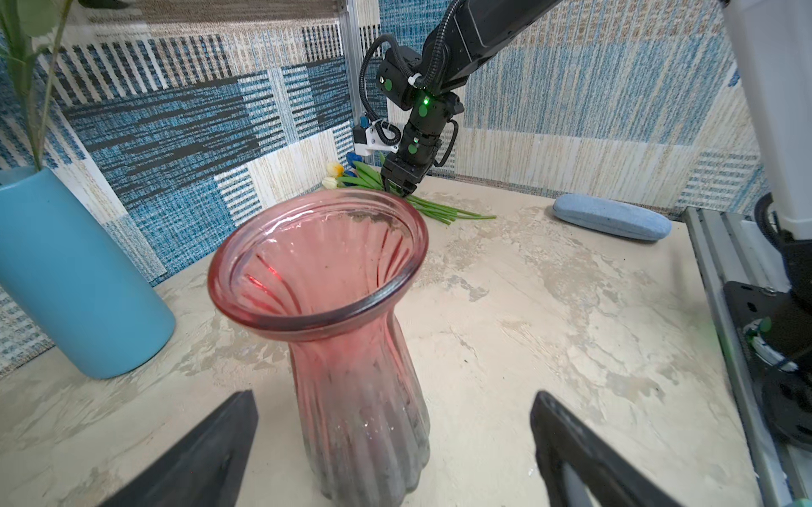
Operator: Which side of the photo is the blue vase not on, right or left?
Robot: Right
Operator: For a narrow frame that holds only half the photo, left or right, which half should go in so the blue vase is included?
Robot: Left
Operator: With the camera held level facing north, which way from centre lies the blue case at (613, 217), west or east?
Robot: East
